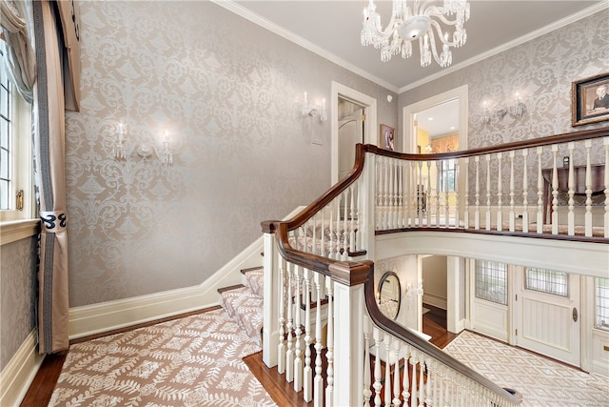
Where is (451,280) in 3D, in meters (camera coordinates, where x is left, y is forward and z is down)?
(-2.88, 4.71, 1.51)

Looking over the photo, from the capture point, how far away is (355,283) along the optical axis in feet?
3.29

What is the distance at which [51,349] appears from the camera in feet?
5.43

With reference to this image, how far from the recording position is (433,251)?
2854 mm

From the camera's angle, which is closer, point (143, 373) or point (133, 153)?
point (143, 373)

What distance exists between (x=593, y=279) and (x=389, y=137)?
12.1 ft

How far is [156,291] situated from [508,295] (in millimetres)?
5481

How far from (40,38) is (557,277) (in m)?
6.45

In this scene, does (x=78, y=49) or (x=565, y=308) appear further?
(x=565, y=308)

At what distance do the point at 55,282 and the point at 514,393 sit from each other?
12.8 feet

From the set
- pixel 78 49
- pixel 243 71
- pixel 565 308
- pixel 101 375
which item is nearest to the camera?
pixel 101 375

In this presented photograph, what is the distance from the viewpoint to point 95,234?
2117 mm

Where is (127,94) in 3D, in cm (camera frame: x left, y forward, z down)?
(166, 226, -102)

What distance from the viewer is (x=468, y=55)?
3.89m

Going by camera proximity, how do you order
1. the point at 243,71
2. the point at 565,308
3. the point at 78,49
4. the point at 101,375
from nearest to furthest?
the point at 101,375 < the point at 78,49 < the point at 243,71 < the point at 565,308

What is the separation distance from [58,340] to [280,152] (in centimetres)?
267

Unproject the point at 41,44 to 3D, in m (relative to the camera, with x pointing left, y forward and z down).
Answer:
(1.72, 1.57, -1.04)

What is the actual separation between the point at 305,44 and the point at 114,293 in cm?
384

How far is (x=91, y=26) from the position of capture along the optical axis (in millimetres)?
2119

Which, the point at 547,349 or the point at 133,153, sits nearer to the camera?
the point at 133,153

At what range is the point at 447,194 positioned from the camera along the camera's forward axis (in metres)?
2.73

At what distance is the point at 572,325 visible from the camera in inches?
142

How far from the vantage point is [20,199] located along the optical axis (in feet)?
5.47
